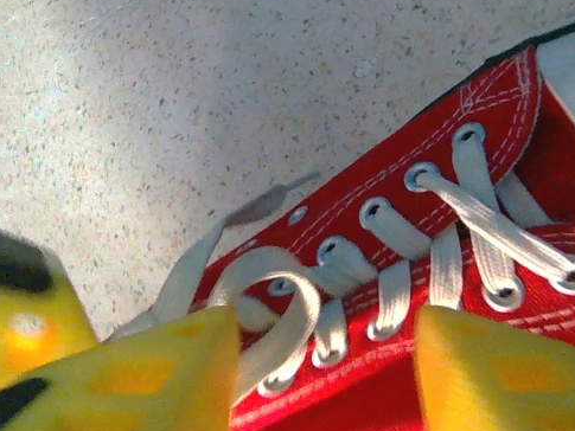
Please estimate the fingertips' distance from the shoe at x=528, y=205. Approximately 2.3 inches.
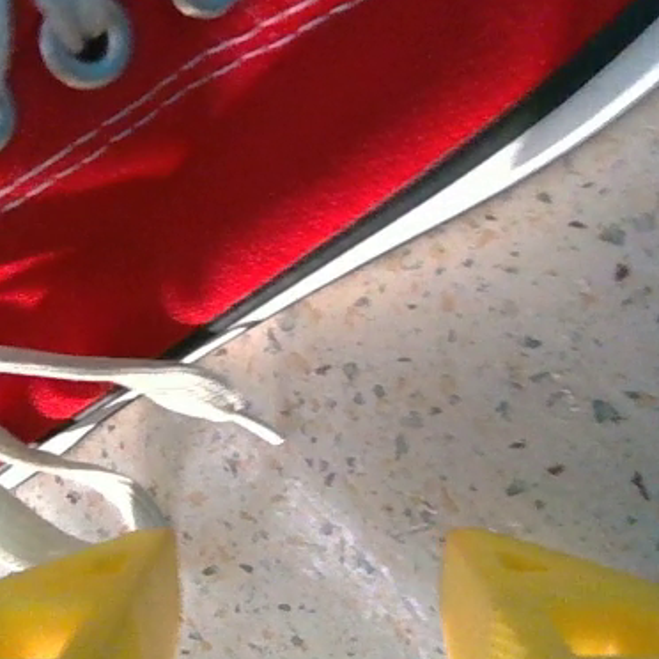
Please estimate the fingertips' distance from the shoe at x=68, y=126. Approximately 2.5 inches.
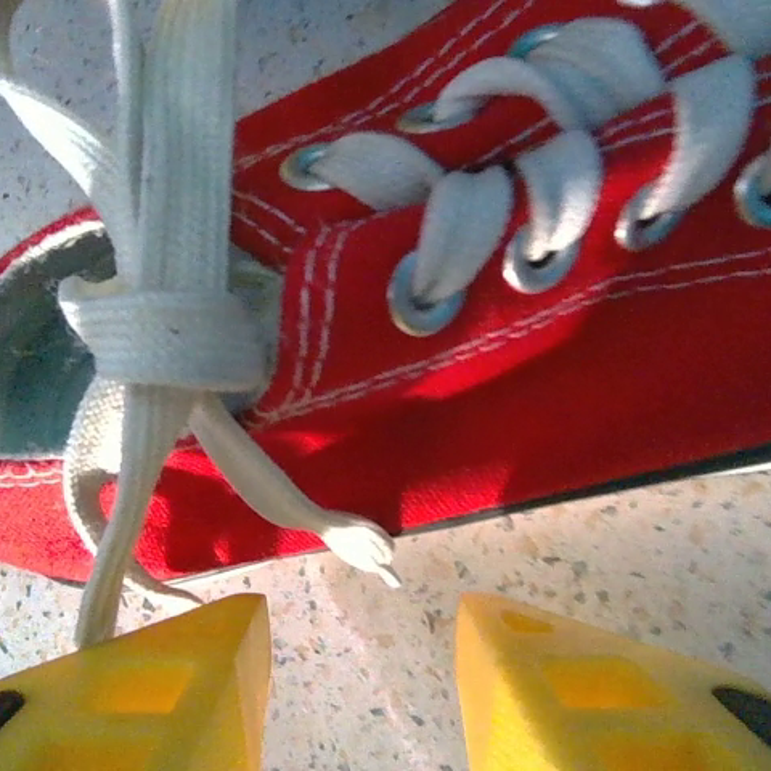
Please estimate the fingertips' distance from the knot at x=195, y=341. Approximately 2.0 inches.
